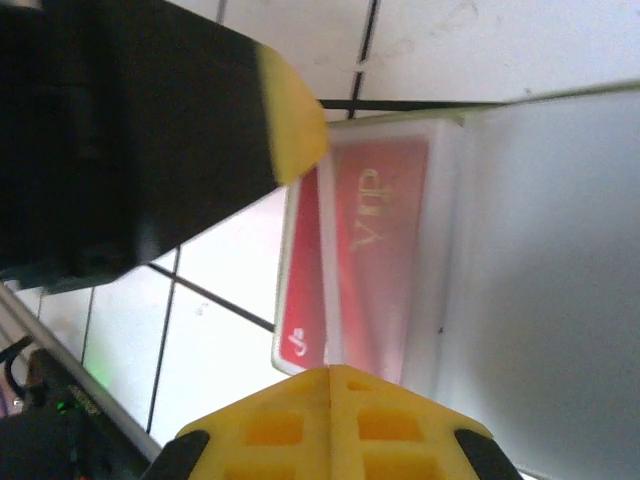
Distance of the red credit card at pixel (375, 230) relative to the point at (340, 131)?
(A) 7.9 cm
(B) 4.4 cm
(B) 4.4 cm
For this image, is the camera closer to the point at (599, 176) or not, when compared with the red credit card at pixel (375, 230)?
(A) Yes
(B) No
(A) Yes
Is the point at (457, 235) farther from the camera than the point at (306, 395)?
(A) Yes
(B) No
(A) Yes
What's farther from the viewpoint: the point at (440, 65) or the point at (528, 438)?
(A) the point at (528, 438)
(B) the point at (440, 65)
(B) the point at (440, 65)
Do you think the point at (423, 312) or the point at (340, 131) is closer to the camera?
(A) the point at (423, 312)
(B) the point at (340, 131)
(A) the point at (423, 312)
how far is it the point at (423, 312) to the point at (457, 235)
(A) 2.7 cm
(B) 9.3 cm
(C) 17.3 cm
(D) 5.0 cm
(A) 2.7 cm
